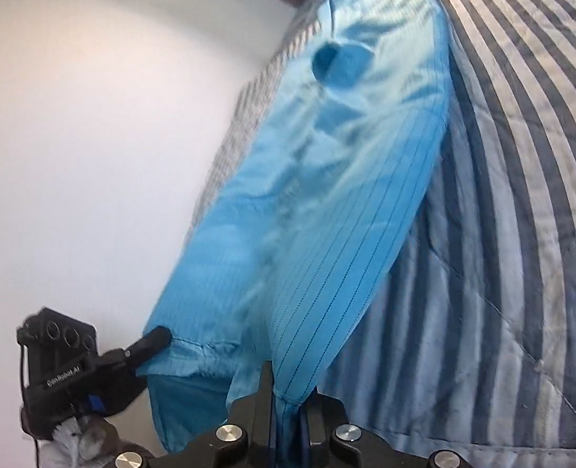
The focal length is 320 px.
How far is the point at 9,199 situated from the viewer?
428 millimetres

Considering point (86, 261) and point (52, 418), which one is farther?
point (86, 261)

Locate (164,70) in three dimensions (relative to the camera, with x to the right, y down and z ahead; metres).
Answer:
(-0.291, -0.408, 0.680)

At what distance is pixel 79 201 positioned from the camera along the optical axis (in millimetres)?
515

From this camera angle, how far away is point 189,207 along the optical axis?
647mm

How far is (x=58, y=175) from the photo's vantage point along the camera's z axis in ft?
1.631

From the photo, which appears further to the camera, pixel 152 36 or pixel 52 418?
pixel 152 36

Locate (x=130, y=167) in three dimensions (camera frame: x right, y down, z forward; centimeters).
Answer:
(-31.1, -14.1, 59.0)

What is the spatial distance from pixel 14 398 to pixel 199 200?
1.757 ft

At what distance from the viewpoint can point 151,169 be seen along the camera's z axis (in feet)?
2.020

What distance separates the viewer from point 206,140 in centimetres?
70.6

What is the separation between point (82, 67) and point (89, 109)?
0.416 feet

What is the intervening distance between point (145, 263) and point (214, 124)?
0.365 m

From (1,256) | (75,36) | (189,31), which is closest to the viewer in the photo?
(1,256)

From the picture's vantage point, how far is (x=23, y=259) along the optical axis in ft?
1.405

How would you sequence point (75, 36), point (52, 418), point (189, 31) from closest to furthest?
1. point (52, 418)
2. point (75, 36)
3. point (189, 31)

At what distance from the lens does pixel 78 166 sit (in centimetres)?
52.5

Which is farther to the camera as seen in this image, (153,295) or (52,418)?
(153,295)

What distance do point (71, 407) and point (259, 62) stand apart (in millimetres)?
936

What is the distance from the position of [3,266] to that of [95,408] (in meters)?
0.382

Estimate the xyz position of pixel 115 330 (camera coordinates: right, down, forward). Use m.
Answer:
(-0.311, 0.165, 0.505)

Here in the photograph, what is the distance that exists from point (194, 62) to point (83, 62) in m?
0.285

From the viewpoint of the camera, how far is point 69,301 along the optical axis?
1.529 feet
